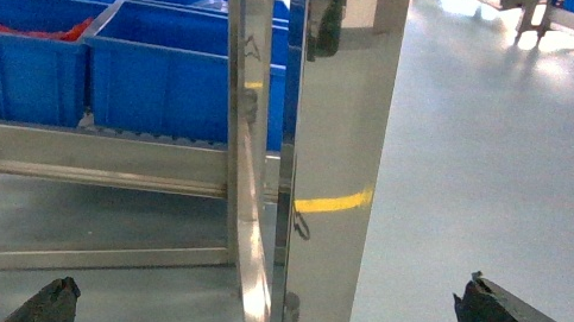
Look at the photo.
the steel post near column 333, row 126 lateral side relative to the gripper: right
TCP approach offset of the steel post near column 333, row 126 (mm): 108
